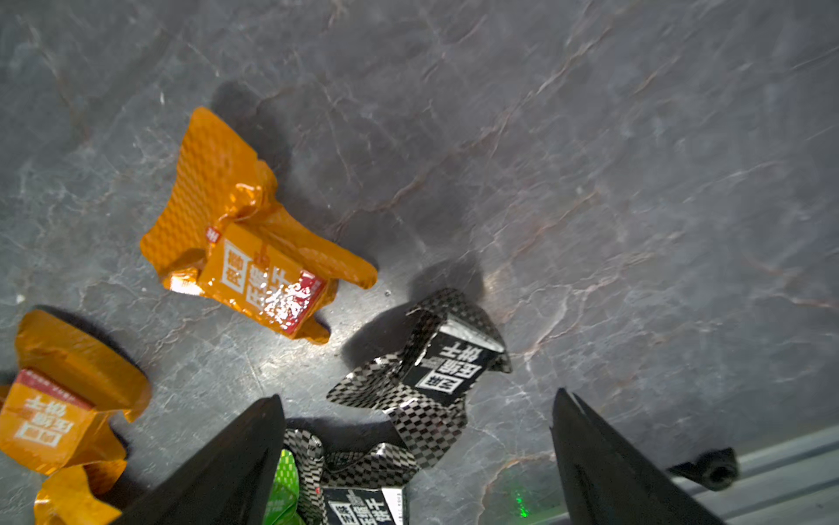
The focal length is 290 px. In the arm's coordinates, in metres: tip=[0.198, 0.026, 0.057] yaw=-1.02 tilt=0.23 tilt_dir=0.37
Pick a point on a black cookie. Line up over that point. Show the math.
Black cookie: at (435, 368)
Where the gripper would land: (411, 364)
Offset right in the picture ≈ 0.010 m
Offset up in the picture ≈ -0.003 m
Picture right, in the arm's axes = (cos(yaw), sin(yaw)) = (cos(-1.02), sin(-1.02)) = (0.523, -0.852)
Picture up, in the arm's axes = (-sin(yaw), cos(yaw)) = (0.852, 0.523)
Move = offset right × picture right + offset up × picture up = 0.010 × (0.523, -0.852) + (-0.003) × (0.852, 0.523) = (0.003, -0.010) m
Goal = tip + move = (0.198, 0.026) + (0.003, -0.010) = (0.201, 0.016) m
Distance to move = √(0.003² + (-0.010)²) = 0.010 m
Lined up before the move (within 0.02 m)? 0.010 < 0.02, so yes
